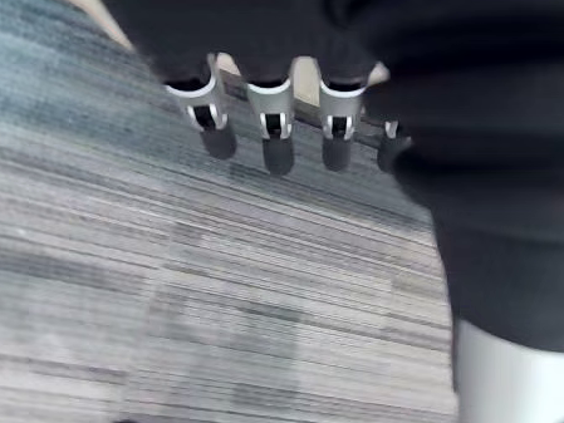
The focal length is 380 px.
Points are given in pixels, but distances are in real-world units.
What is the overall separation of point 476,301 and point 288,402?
48.9 cm

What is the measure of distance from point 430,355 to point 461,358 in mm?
538

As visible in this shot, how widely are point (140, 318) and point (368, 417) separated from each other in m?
0.332

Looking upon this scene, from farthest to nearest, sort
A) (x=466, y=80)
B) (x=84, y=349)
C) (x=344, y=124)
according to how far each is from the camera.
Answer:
(x=84, y=349), (x=344, y=124), (x=466, y=80)

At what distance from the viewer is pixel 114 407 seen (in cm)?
45.4

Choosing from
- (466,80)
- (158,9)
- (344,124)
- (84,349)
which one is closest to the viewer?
(466,80)

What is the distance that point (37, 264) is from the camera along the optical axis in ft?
1.501

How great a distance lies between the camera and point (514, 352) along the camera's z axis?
0.205 feet

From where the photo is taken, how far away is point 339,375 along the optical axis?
51.2 centimetres

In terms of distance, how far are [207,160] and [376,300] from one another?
30.4 cm

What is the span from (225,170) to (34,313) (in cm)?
26.7

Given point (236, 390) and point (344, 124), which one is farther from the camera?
point (236, 390)

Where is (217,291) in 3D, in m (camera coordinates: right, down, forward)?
(-0.080, 0.102, 0.491)

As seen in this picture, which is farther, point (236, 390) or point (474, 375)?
point (236, 390)

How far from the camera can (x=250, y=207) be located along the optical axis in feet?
1.676

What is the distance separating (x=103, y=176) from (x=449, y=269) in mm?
478

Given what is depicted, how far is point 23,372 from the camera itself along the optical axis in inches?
17.46

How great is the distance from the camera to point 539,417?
0.186 ft

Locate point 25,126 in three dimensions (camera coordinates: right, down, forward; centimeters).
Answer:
(-29.0, -9.7, 46.8)

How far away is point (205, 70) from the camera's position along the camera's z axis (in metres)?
0.127

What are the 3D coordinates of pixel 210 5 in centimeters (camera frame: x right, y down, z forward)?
(-1.4, -4.2, 8.0)

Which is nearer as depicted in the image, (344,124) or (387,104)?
(387,104)

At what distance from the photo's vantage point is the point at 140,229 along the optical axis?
18.91 inches
